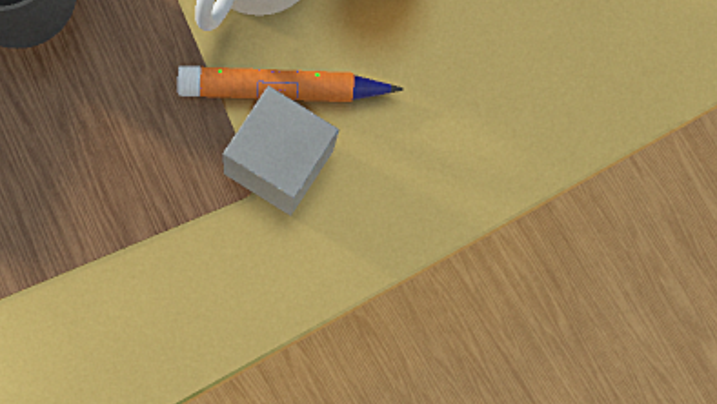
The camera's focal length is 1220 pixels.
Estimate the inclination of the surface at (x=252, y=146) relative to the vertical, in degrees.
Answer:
approx. 90 deg
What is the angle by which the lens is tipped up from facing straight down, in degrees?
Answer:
approx. 14 deg
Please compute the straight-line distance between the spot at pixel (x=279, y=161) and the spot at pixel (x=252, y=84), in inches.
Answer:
approx. 2.6 in
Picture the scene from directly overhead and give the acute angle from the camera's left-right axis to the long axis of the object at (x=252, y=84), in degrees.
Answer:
approx. 1 deg
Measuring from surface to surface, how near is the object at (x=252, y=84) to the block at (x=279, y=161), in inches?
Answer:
approx. 0.2 in
